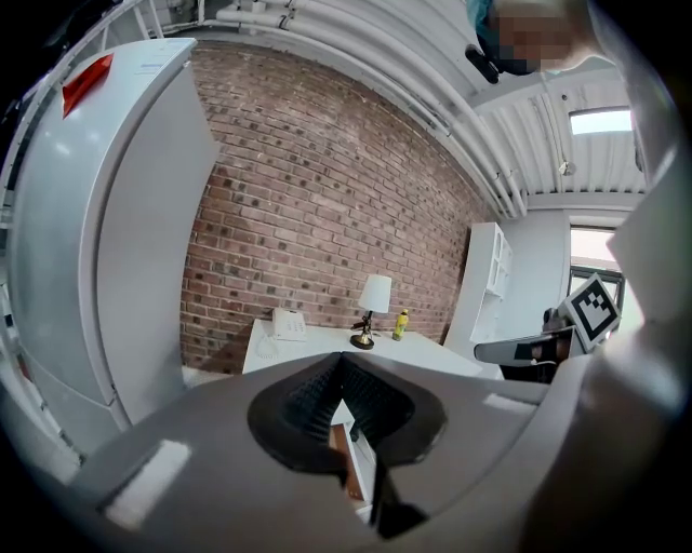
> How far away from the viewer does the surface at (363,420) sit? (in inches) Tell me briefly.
Close to 3.0 inches.
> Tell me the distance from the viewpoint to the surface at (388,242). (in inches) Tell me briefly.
Approximately 41.7 inches.
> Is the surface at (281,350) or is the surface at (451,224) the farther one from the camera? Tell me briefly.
The surface at (451,224) is further.
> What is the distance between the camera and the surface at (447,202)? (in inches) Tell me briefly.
51.4 inches, roughly.
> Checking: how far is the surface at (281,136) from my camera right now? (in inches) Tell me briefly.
Approximately 27.2 inches.
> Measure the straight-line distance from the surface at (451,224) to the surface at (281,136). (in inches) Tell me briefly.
Roughly 61.1 inches.
